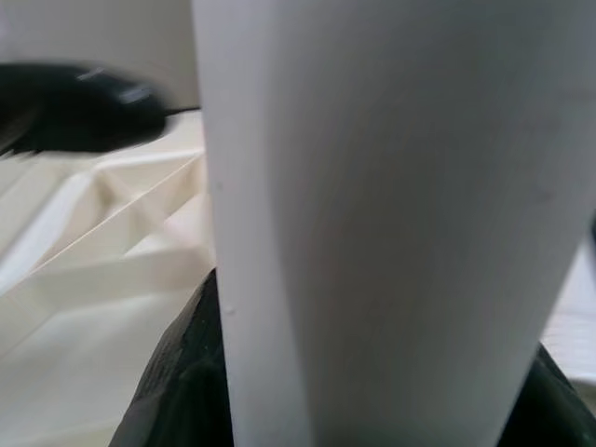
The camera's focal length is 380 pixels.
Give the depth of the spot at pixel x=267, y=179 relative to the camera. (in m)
0.050 metres

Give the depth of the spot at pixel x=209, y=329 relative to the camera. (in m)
0.064 metres

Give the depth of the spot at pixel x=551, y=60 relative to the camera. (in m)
0.043 metres

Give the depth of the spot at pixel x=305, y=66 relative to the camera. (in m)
0.045 metres

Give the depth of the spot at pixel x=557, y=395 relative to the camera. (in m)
0.061 metres

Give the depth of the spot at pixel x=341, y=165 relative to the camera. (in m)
0.047 metres

